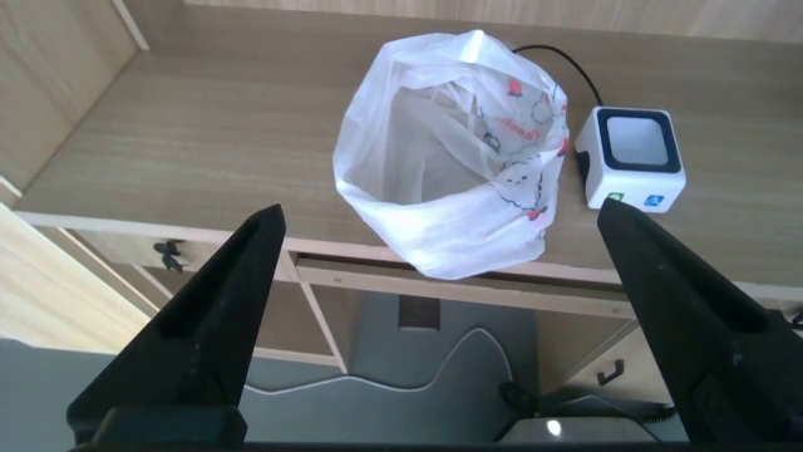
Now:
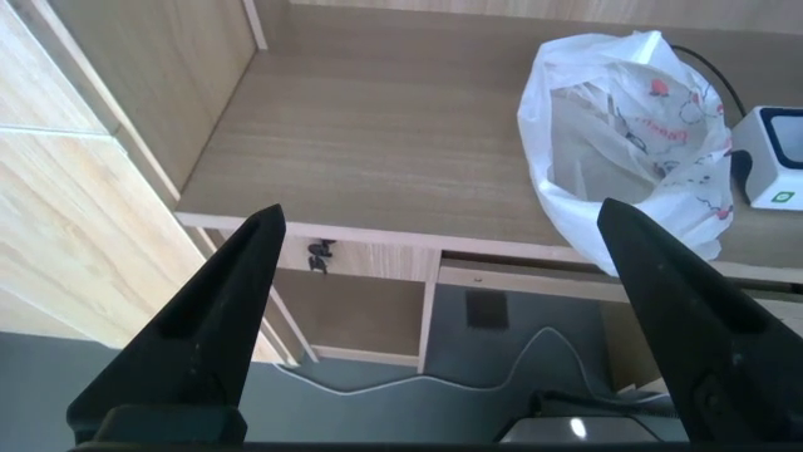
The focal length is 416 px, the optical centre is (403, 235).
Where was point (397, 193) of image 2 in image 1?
[236, 194]
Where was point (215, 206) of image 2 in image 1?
[59, 206]
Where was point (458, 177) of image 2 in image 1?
[302, 177]
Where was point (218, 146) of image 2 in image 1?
[75, 146]
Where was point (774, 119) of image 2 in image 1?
[610, 120]
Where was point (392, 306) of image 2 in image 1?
hidden
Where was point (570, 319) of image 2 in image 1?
[501, 320]
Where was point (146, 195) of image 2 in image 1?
out of view
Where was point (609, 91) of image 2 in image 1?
[473, 90]
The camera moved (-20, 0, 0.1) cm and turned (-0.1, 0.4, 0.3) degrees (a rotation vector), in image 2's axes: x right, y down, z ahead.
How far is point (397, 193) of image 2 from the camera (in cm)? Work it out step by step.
In image 1: (236, 194)
Lens distortion: small
Without the rotation = (236, 194) rotated by (0.1, -0.4, -0.3) degrees = (232, 194)
Parallax in x = 232 - 397 = -165 px
Pixels from centre = 232 - 403 = -171 px
Depth = (focal length * move right - pixels from centre * move ahead) / parallax = (416 * (-20) - (-171) * 0.1) / (-165) = (-8320 - (-17.1)) / (-165) = -8302.9 / (-165) = 50.3 cm
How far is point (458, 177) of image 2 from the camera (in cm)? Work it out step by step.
In image 1: (302, 177)
Lens distortion: small
Without the rotation = (302, 177) rotated by (0.1, -0.4, -0.3) degrees = (299, 177)
Parallax in x = 299 - 458 = -159 px
Pixels from centre = 299 - 403 = -104 px
Depth = (focal length * move right - pixels from centre * move ahead) / parallax = (416 * (-20) - (-104) * 0.1) / (-159) = (-8320 - (-10.4)) / (-159) = -8309.6 / (-159) = 52.3 cm
